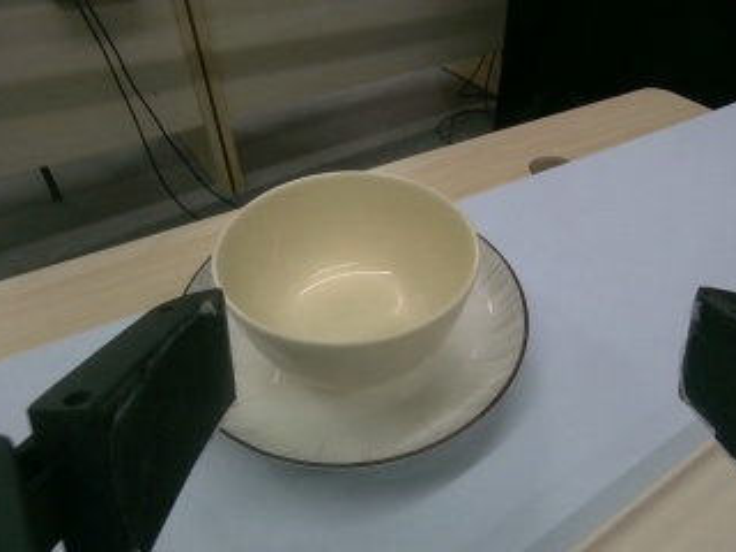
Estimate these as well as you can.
How far away does the spot at pixel column 77, row 380 sit from the point where this was shot? A rough figure will do. Reply in plain English. 6 cm.
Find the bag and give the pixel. I can't find the bag in this picture.
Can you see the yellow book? Nope
Can you measure the spot at pixel column 472, row 54 to the spot at pixel column 537, row 511? A rough figure will do. Reply in plain English. About 160 cm.
